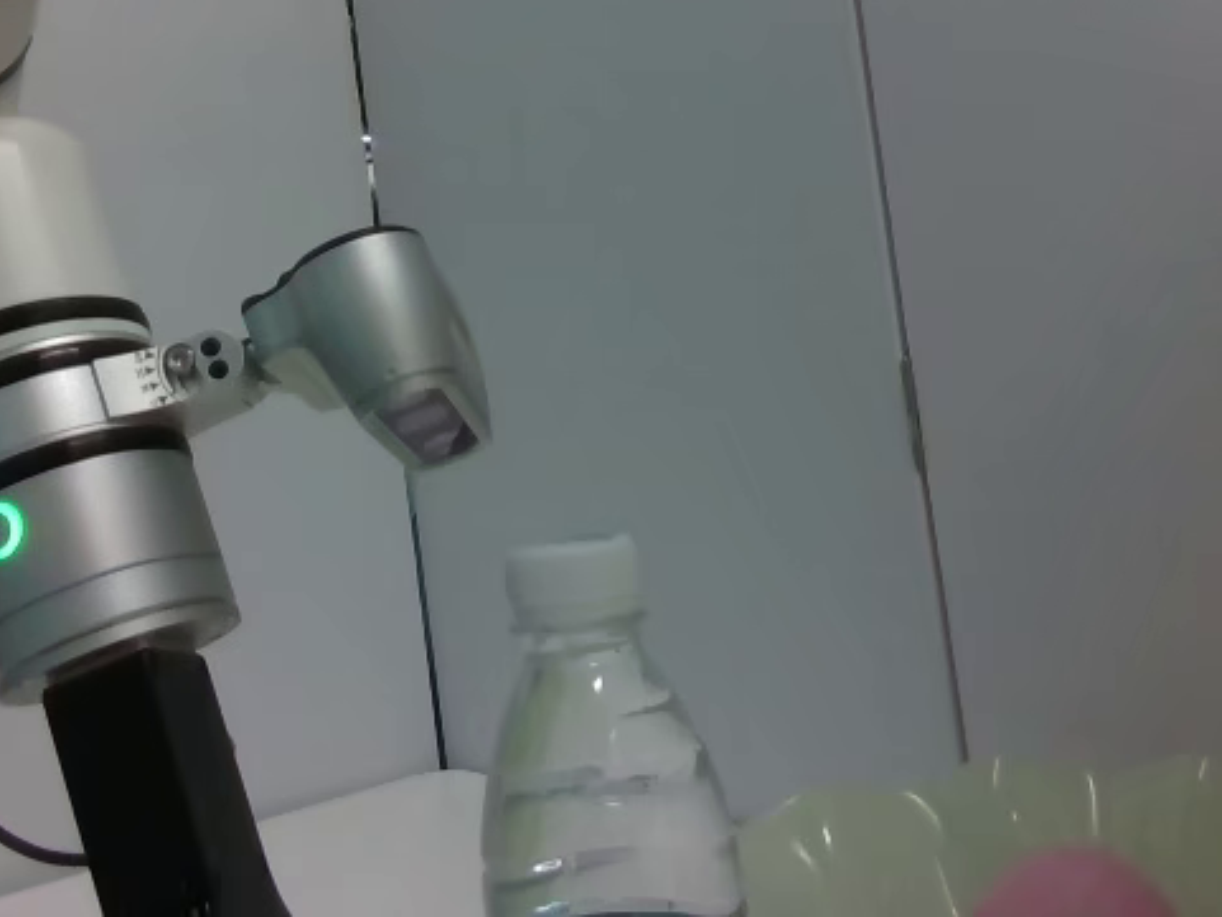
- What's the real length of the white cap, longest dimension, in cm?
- approximately 2.9 centimeters
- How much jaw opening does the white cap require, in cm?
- approximately 2.0 centimeters
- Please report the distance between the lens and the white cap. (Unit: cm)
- approximately 34.8 centimeters
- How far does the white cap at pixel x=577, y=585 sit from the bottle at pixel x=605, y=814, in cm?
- approximately 5.0 centimeters
